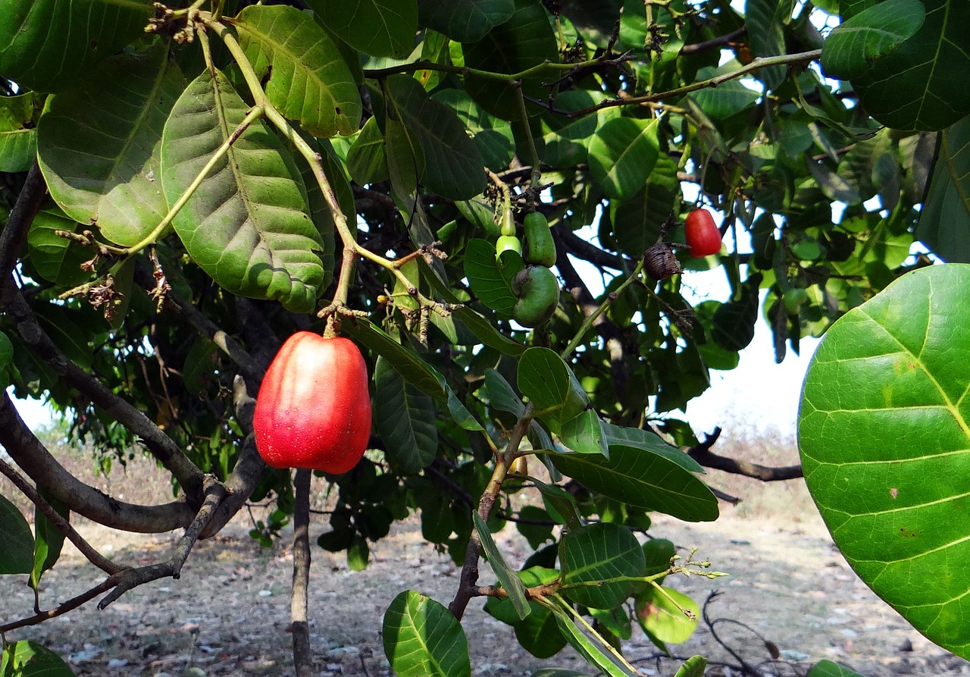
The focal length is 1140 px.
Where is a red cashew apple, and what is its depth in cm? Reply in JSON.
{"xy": [314, 405], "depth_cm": 56.5}
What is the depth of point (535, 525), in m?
1.600
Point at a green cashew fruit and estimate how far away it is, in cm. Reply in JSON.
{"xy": [534, 295], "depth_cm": 66.0}
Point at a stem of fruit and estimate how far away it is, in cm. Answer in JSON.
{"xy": [311, 162], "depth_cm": 53.3}
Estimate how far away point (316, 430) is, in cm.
56.5
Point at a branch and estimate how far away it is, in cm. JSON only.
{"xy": [740, 465], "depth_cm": 139.0}
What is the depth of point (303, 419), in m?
0.564
